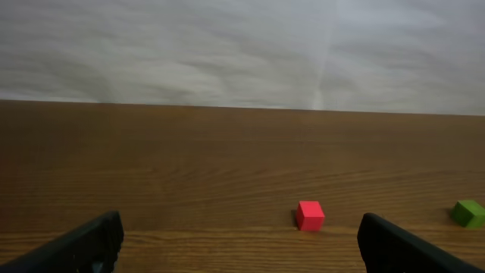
the red cube seen at <310, 216> distance along gripper axis (centimetres) = 16.4
the green cube seen at <469, 214> forward offset from the gripper tips along the gripper's axis (centimetres) = 19.9
the red cube seen at <310, 216> left or right of hand = right
